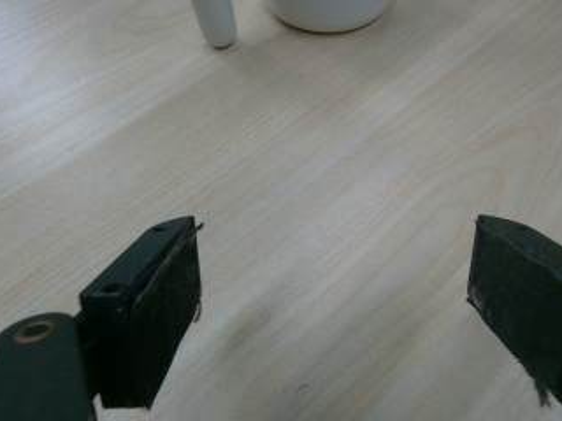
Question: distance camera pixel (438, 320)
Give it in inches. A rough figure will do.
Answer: 5in

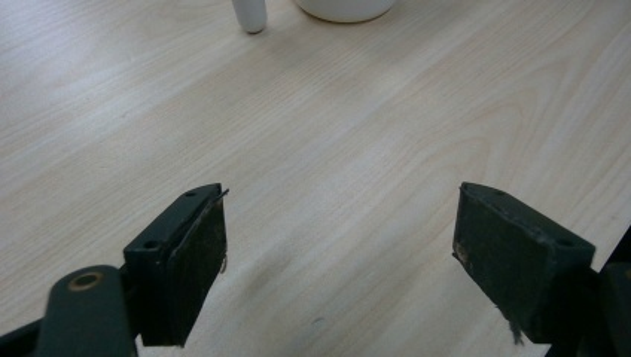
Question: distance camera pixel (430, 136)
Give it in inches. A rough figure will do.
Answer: 6in

